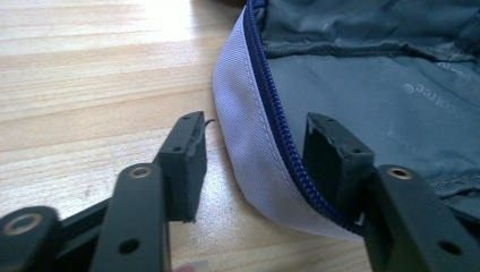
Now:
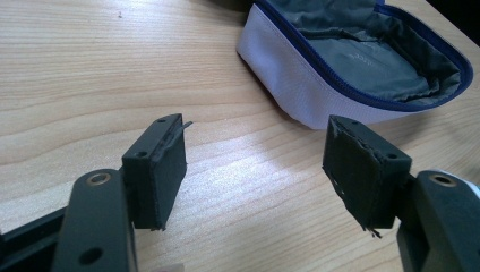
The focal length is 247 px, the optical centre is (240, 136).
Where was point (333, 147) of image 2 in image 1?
on the gripper
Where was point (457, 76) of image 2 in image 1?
out of view
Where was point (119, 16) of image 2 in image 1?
out of view
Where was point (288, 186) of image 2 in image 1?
out of view
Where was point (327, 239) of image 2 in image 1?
out of view
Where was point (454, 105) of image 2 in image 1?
out of view
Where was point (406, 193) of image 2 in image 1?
on the gripper
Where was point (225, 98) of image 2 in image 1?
out of view
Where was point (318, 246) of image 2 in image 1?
out of view
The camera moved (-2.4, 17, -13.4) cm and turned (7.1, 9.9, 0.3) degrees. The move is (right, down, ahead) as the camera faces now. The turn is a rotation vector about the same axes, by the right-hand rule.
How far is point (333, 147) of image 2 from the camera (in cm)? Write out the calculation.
Match in image 1: it moves with the camera, so can't triangulate
Estimated depth: about 9.4 cm
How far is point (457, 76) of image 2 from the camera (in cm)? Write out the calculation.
Match in image 1: out of view, so can't triangulate
Estimated depth: about 23.5 cm
